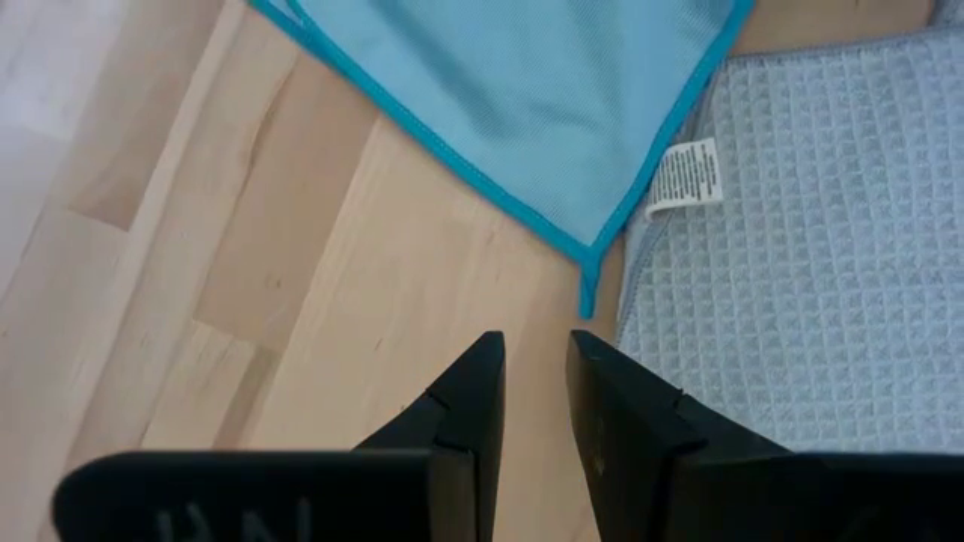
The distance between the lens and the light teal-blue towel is 20.6 centimeters.
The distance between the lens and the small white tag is 19.3 centimeters.
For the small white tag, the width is 2.7 centimeters.
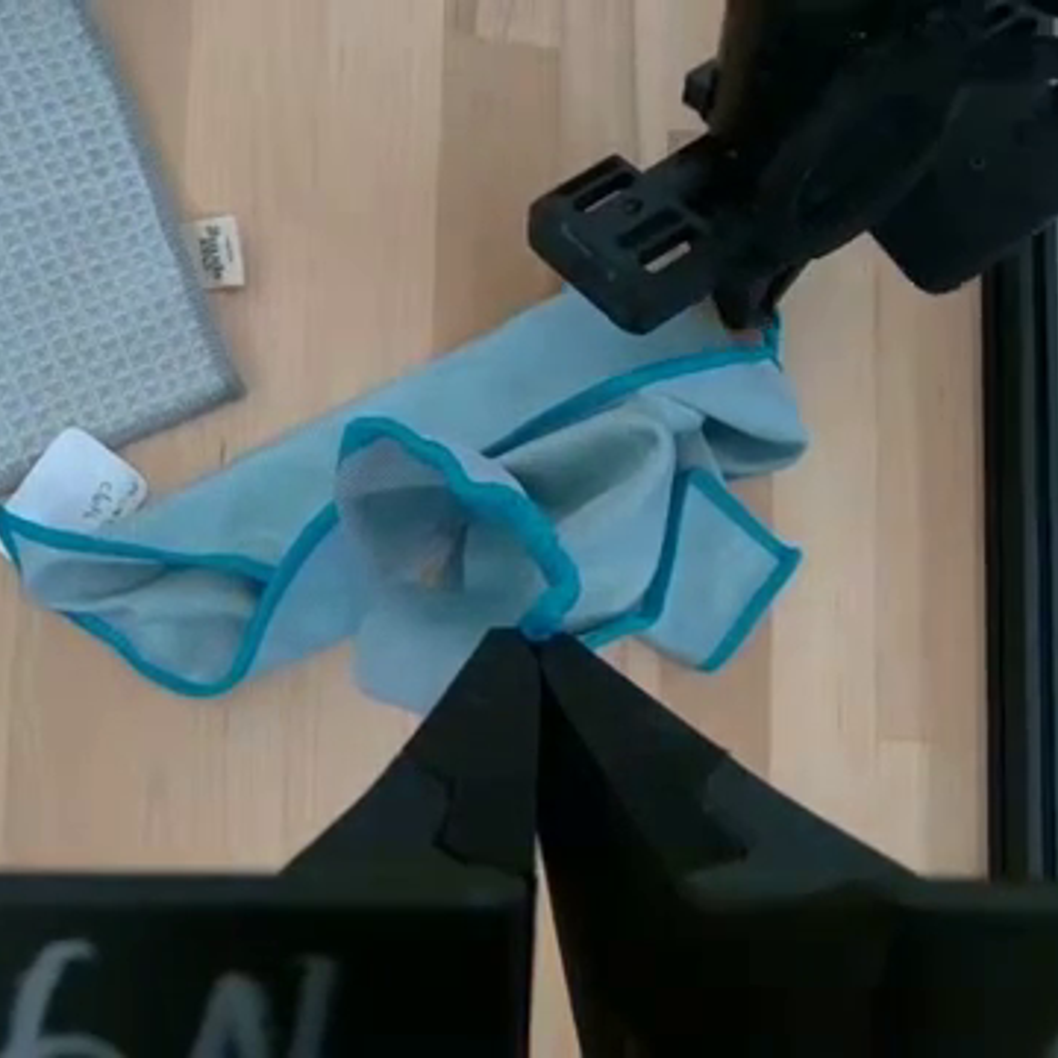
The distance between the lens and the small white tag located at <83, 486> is 32.5 centimeters.
